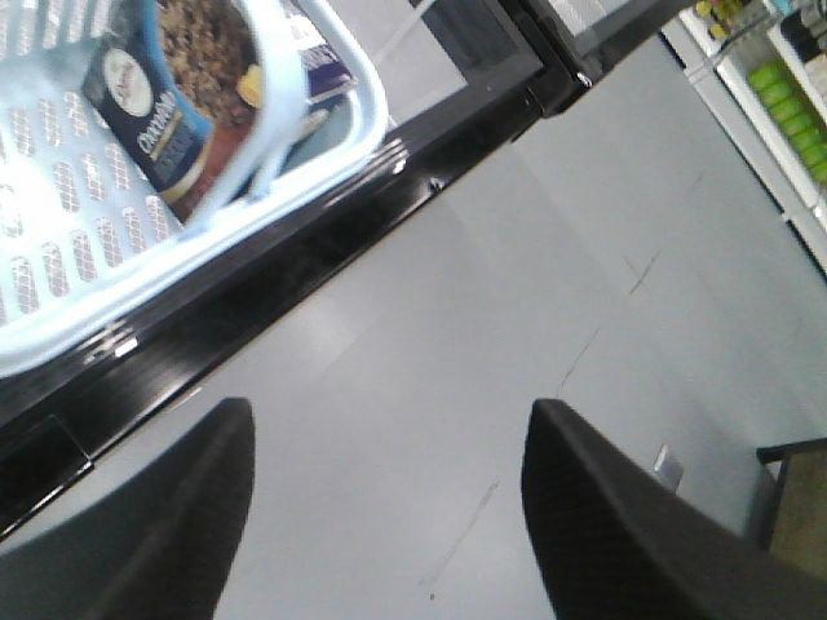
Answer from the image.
State whether the light blue basket near x=93, y=244 appears left or right of the gripper.
Answer:
Left
How far forward, along the gripper's axis, is the light blue basket near x=93, y=244 from the tips of the jaws (cm)?
Answer:
About 30.3cm
